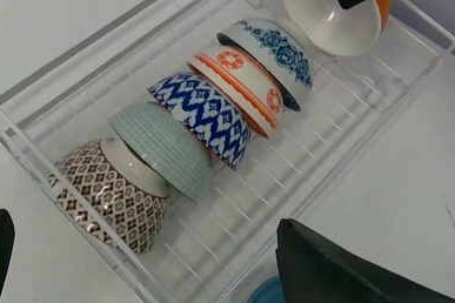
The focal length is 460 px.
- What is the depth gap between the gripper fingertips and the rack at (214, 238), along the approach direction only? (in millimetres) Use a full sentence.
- Ignoring sideways offset, the rack at (214, 238) is ahead of the fingertips along the approach axis by 176 mm.
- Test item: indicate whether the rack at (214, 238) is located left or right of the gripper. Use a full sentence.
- Horizontally, the rack at (214, 238) is offset from the gripper to the right.
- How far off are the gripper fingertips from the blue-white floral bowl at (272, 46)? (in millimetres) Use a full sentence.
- The distance from the fingertips to the blue-white floral bowl at (272, 46) is 332 mm.
